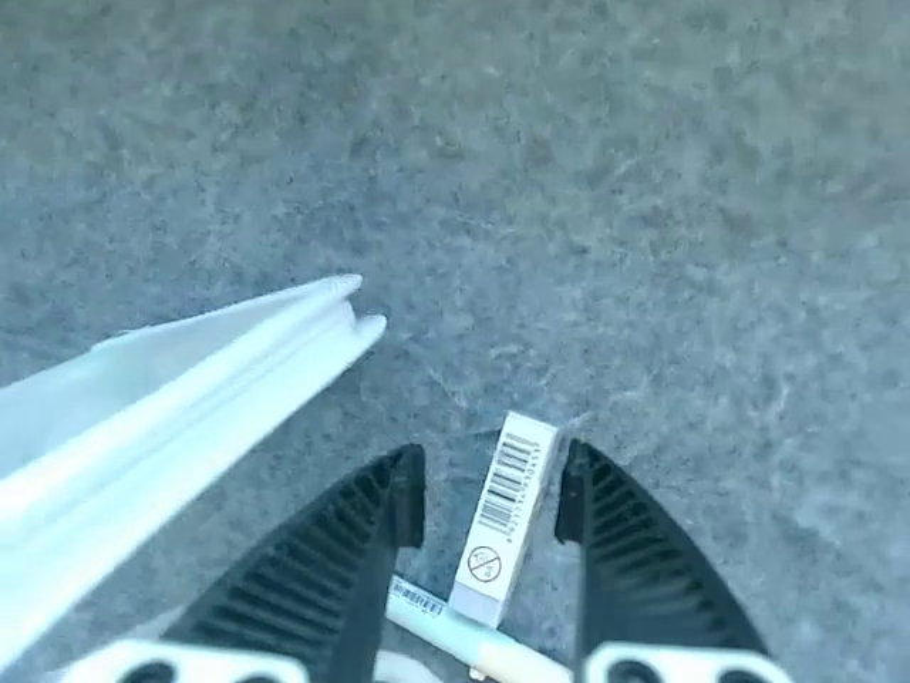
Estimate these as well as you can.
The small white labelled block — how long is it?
about 59 mm
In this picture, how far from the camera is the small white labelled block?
about 183 mm
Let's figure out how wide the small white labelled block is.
about 16 mm
